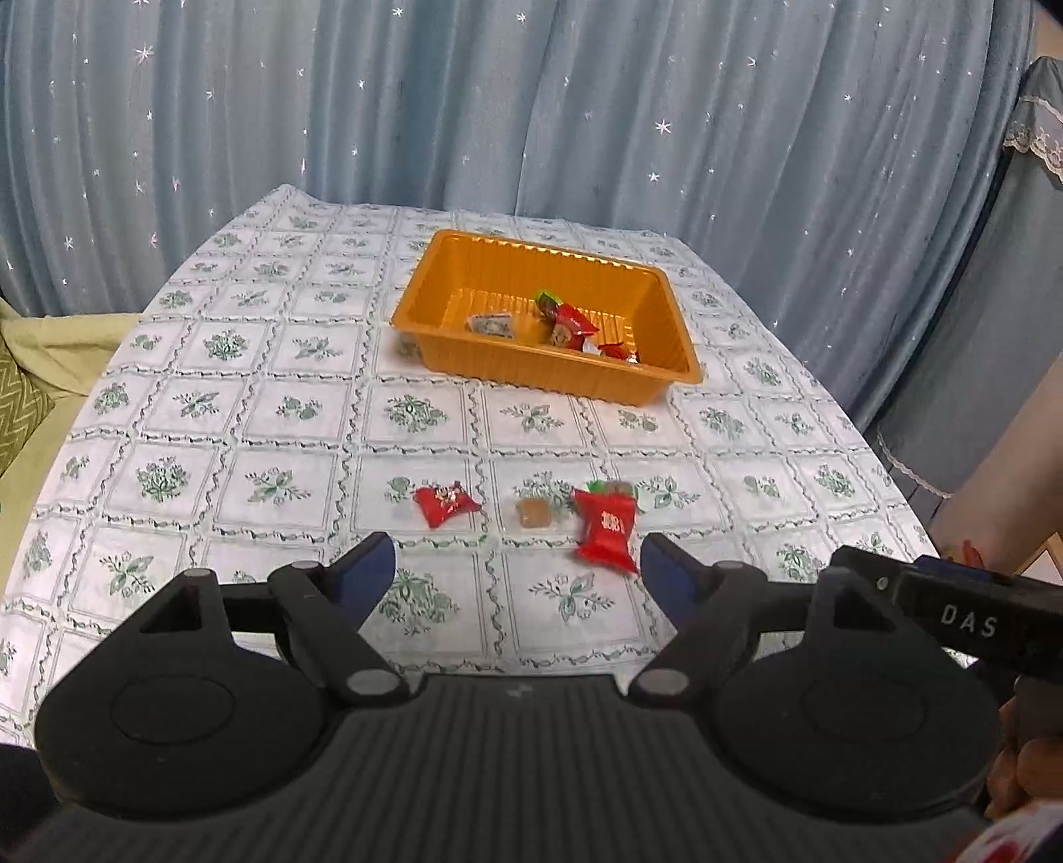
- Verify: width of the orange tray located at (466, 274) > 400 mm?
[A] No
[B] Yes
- [A] No
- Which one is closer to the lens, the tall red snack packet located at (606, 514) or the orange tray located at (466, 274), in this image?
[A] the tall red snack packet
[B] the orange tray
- [A] the tall red snack packet
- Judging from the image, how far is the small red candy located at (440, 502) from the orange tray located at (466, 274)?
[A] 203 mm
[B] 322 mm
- [B] 322 mm
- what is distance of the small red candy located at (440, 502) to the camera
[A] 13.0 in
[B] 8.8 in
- [A] 13.0 in
